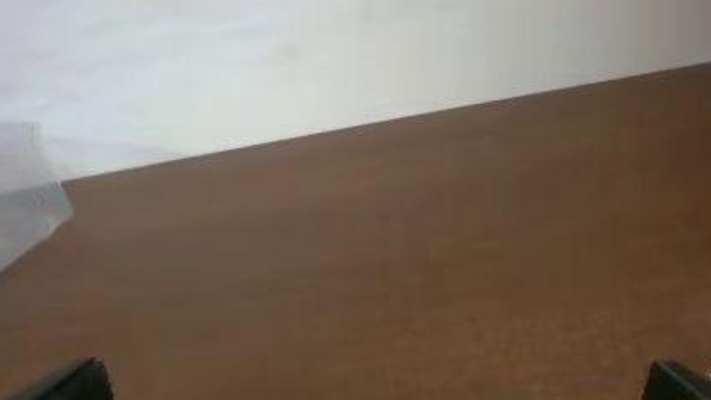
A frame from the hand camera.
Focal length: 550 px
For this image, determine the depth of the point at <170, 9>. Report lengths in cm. 55.5cm
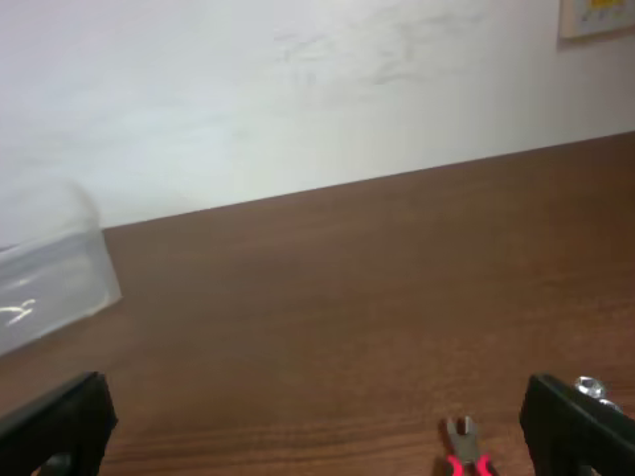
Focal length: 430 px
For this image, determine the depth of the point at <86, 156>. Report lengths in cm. 58.7cm
